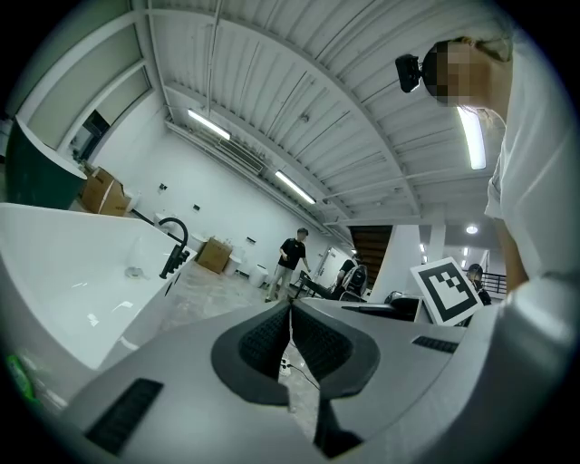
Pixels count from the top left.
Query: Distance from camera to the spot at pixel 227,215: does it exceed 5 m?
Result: Nope.
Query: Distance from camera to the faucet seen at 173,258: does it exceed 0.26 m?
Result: Yep.
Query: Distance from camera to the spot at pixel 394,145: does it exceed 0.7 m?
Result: Yep.
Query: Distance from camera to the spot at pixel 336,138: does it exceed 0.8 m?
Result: Yep.
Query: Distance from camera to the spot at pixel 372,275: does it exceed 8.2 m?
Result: Nope.
